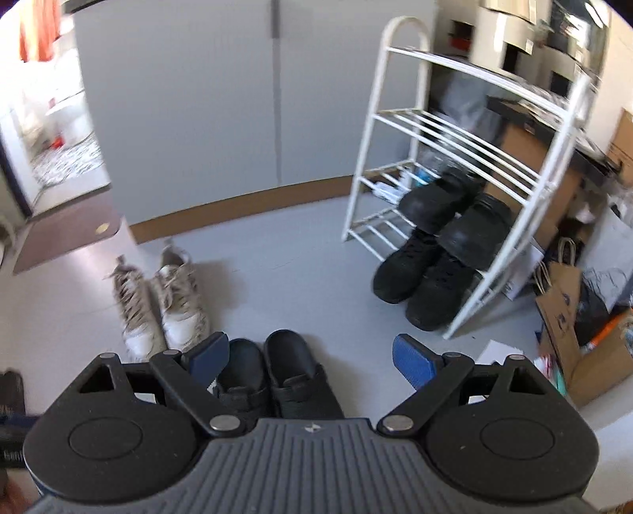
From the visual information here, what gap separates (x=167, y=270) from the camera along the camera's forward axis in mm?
635

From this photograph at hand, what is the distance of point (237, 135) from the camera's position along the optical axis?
0.714 m

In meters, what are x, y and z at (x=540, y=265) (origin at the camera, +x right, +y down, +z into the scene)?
(0.608, -0.007, 0.613)

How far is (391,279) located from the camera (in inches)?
25.80

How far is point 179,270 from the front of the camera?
0.631 metres

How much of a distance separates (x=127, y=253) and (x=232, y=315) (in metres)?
0.452

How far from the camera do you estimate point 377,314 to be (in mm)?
700

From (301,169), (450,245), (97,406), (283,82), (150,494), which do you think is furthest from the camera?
(301,169)

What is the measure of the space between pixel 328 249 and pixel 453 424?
31.26 inches

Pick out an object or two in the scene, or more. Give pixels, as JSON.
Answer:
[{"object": "white rack", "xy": [467, 130]}]

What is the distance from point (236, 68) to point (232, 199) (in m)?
0.404

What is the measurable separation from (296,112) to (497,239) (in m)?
0.600

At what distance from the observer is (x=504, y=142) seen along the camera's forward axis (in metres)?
0.712

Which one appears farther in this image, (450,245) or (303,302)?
(303,302)

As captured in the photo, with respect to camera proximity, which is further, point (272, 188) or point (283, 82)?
point (272, 188)

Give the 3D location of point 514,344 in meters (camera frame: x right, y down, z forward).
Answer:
(0.538, 0.206, 0.633)

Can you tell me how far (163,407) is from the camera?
59 millimetres

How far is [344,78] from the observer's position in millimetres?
690
